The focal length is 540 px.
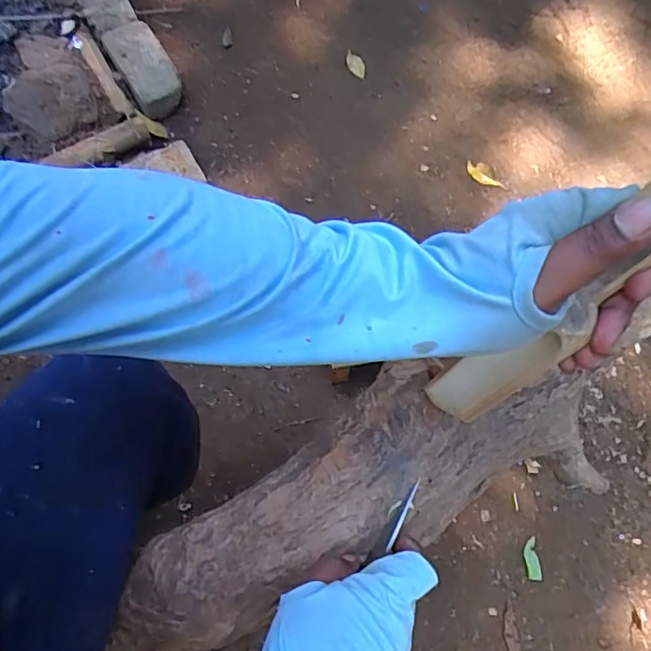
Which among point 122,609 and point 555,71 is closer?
point 122,609

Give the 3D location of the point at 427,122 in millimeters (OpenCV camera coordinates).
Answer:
(246, -491, 1296)

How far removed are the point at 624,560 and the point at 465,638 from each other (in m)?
0.322

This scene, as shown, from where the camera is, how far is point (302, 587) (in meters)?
0.358

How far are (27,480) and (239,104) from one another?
1120 millimetres

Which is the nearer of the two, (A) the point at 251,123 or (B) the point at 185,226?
(B) the point at 185,226

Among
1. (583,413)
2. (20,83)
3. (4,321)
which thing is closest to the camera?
(4,321)

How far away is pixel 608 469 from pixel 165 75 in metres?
1.300

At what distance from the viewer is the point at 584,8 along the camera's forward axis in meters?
1.411

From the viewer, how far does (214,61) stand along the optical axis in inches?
55.47

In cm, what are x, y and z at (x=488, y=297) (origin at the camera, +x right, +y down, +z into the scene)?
(7.7, -1.3, 25.2)

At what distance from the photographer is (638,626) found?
3.031ft

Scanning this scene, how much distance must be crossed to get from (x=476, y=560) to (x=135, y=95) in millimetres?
1244

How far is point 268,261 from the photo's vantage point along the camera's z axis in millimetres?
278

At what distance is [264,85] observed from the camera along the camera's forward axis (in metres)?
1.399

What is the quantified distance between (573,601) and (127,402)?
861 mm

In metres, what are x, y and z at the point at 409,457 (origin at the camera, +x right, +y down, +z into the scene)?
(0.064, 0.101, 0.410)

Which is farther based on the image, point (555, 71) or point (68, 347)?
point (555, 71)

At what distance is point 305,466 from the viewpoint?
0.436 m

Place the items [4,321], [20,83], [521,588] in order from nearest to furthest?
[4,321] < [521,588] < [20,83]

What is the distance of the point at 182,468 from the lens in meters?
0.594

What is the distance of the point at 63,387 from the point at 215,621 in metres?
0.241

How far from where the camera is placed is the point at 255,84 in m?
1.389
